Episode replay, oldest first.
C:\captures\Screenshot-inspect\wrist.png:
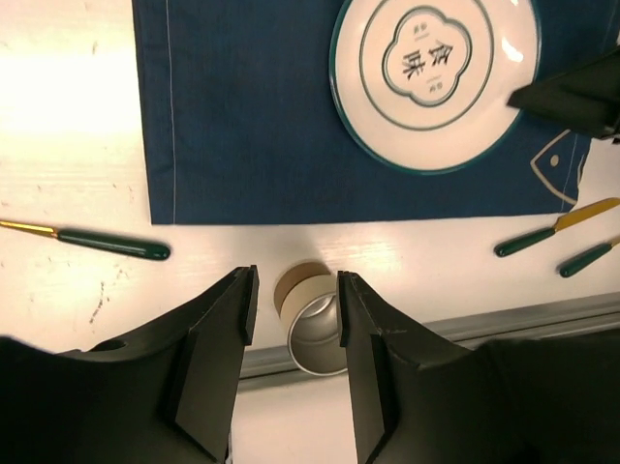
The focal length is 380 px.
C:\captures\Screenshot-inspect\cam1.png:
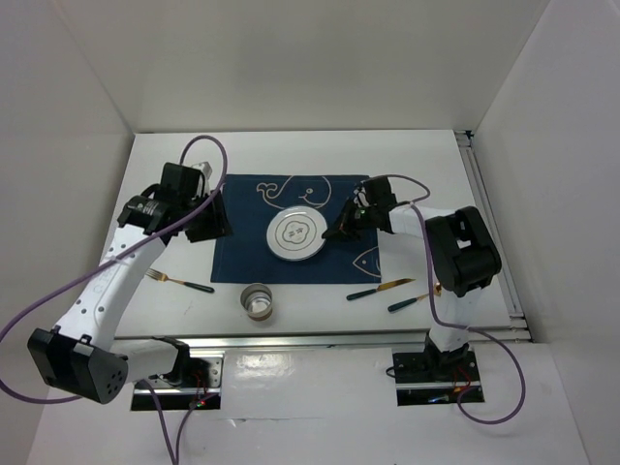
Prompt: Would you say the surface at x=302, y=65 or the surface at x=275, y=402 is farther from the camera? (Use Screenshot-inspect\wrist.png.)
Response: the surface at x=275, y=402

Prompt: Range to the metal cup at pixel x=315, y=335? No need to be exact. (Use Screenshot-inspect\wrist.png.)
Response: 14 inches

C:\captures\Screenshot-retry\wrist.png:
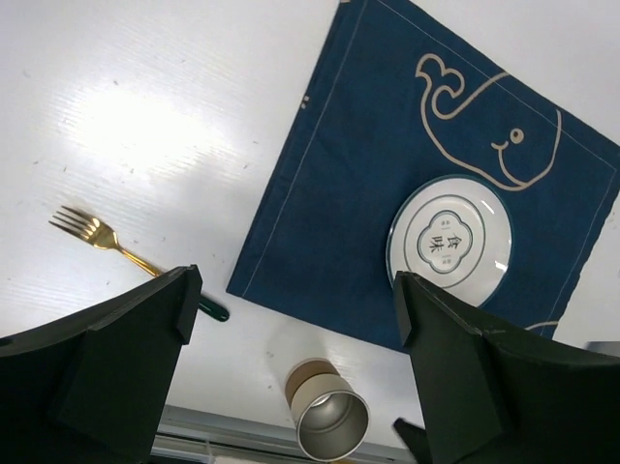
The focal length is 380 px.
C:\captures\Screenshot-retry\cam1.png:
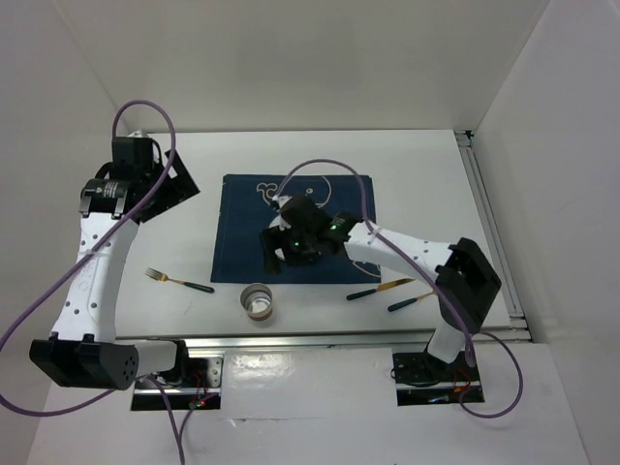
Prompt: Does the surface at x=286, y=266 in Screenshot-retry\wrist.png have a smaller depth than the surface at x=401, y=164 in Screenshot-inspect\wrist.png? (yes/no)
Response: no

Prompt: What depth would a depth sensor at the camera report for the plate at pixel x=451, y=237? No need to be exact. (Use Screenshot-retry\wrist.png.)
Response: 18 inches

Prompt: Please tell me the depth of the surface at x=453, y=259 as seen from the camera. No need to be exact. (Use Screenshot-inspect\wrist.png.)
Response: 17 inches

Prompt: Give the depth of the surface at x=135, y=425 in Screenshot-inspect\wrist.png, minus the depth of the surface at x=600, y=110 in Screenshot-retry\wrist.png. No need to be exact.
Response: -18 inches

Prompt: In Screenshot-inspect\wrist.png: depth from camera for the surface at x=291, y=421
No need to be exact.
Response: 17 inches

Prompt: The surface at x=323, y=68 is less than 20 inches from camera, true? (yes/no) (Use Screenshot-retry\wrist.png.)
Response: yes

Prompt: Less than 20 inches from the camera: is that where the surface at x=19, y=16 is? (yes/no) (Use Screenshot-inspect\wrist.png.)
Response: yes

